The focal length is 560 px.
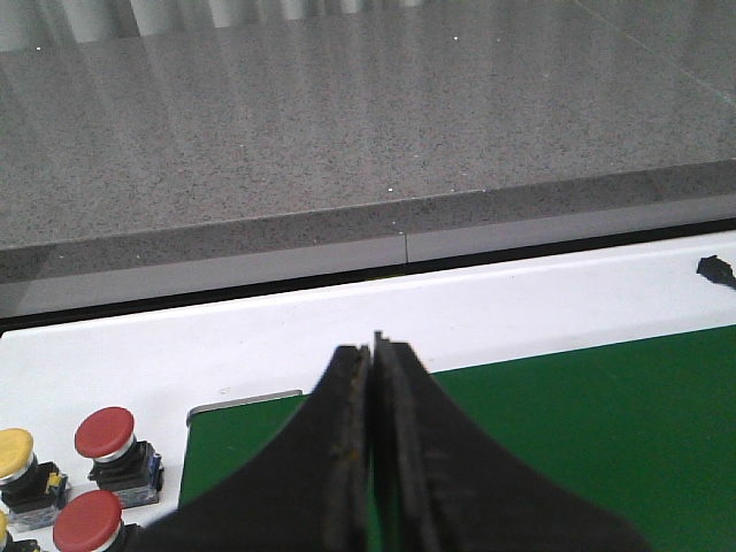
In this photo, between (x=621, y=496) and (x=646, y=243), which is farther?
(x=646, y=243)

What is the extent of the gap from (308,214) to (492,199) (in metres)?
0.17

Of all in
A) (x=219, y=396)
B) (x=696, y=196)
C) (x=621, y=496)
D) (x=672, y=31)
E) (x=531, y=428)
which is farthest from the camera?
(x=672, y=31)

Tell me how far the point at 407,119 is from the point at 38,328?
1.463ft

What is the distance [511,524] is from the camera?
5.4 cm

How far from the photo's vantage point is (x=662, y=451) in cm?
33.5

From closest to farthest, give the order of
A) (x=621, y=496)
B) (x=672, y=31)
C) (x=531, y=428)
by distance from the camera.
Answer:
1. (x=621, y=496)
2. (x=531, y=428)
3. (x=672, y=31)

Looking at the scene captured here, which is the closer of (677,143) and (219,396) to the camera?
(219,396)

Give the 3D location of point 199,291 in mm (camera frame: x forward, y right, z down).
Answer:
(576, -173, 42)

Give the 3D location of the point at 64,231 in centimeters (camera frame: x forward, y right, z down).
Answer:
(52.3, -28.0, -1.7)

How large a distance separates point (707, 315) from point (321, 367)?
34.5cm

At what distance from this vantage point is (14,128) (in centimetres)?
72.0

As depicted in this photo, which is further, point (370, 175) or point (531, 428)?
point (370, 175)

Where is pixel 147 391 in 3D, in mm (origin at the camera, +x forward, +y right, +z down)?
(488, -190, 121)

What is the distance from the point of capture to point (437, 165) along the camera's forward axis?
566 mm

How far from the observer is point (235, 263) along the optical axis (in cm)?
55.6

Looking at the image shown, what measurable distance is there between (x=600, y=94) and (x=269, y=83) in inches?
16.69

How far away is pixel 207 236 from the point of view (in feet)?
1.72

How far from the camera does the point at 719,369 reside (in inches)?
14.83

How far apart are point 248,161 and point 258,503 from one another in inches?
22.39

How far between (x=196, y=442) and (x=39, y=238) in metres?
0.28

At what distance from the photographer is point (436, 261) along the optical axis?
58.7 centimetres

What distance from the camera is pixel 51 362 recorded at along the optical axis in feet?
1.72
